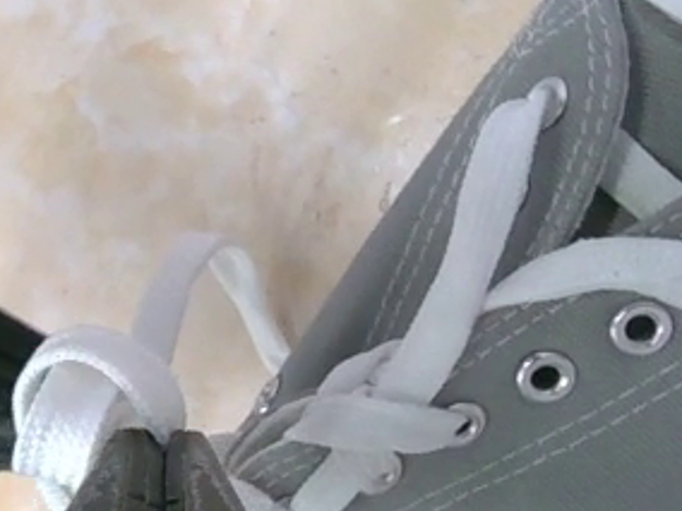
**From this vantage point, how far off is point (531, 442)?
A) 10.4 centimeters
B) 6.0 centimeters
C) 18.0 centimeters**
C

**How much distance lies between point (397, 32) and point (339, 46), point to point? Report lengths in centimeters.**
1.6 centimeters

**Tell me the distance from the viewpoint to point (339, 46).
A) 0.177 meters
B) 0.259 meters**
B

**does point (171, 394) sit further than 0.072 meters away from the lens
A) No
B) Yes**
B

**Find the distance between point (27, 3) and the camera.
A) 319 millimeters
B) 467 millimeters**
A

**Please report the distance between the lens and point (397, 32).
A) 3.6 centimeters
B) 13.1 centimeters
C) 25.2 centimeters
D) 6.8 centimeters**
C

